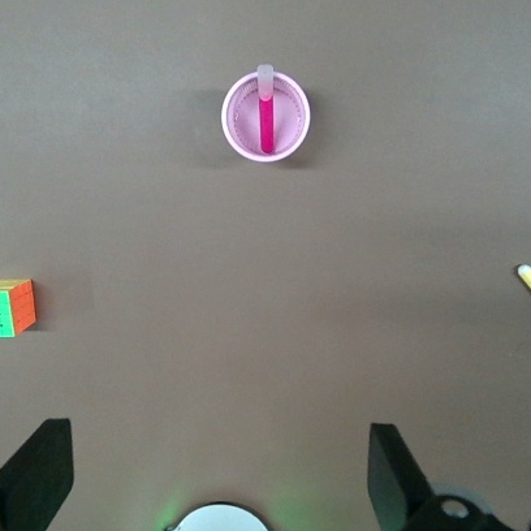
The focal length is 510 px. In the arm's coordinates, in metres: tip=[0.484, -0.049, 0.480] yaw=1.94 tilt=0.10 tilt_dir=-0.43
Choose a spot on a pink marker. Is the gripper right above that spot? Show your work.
Pink marker: pixel (264, 70)
Where the gripper would land: (271, 252)
Error right in the image ≈ 0.001 m
Error up in the image ≈ 0.194 m
Image right, in the arm's axes = (cos(yaw), sin(yaw)) = (cos(1.94), sin(1.94)) = (-0.361, 0.933)
Image up, in the arm's axes = (-sin(yaw), cos(yaw)) = (-0.933, -0.361)
Move = error right × image right + error up × image up = 0.001 × (-0.361, 0.933) + 0.194 × (-0.933, -0.361) = (-0.181, -0.069) m
Goal = tip + move = (0.484, -0.049) + (-0.181, -0.069) = (0.303, -0.118) m
Length of the move = √((-0.181)² + (-0.069)²) = 0.194 m
Lined up (within 0.02 m)? 0.194 ≥ 0.02, so no
